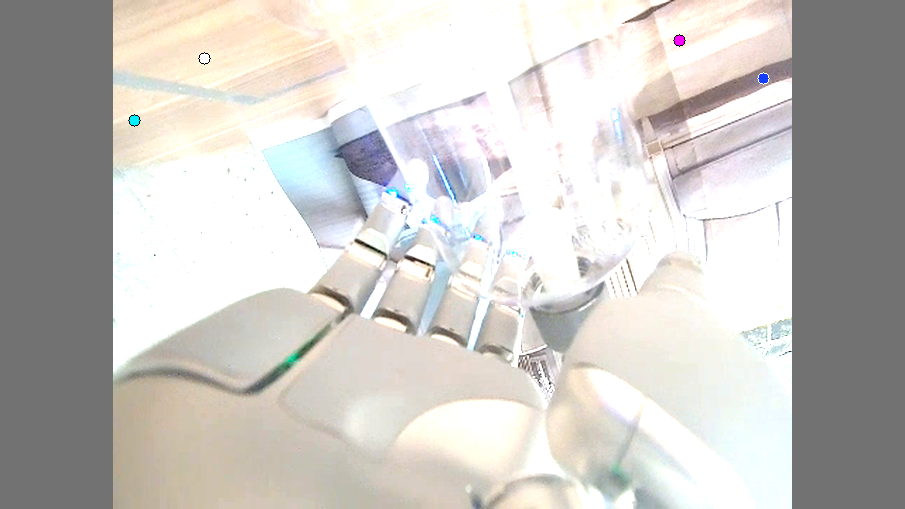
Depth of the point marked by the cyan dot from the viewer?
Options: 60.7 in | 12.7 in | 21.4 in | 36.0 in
12.7 in
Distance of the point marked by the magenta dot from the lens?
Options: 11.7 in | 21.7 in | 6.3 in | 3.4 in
21.7 in
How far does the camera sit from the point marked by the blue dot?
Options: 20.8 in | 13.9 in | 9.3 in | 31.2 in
20.8 in
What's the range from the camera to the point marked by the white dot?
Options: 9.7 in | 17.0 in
9.7 in
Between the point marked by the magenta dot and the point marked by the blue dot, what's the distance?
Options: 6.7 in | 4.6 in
6.7 in
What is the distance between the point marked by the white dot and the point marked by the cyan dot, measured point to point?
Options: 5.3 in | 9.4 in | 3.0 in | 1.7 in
5.3 in
